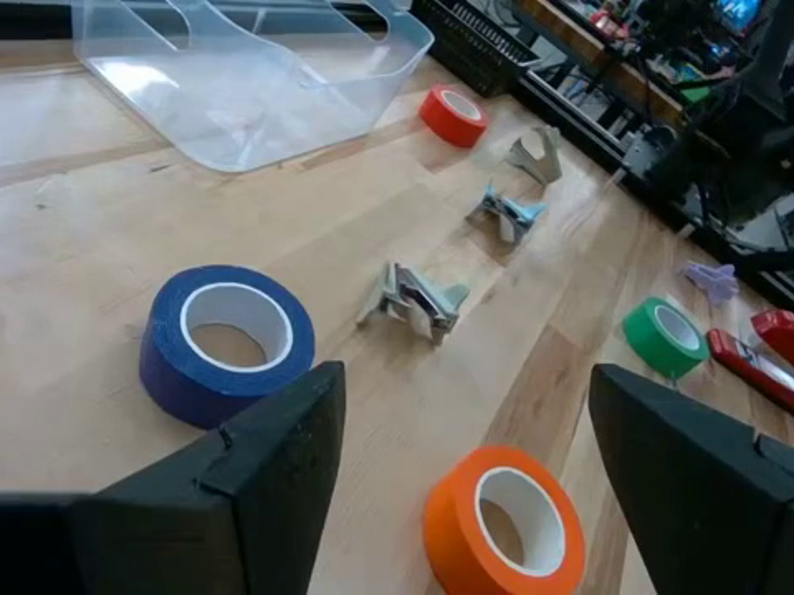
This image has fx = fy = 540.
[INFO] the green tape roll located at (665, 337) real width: 57mm
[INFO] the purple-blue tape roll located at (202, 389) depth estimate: 184mm
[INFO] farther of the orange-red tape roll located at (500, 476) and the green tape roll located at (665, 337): The green tape roll
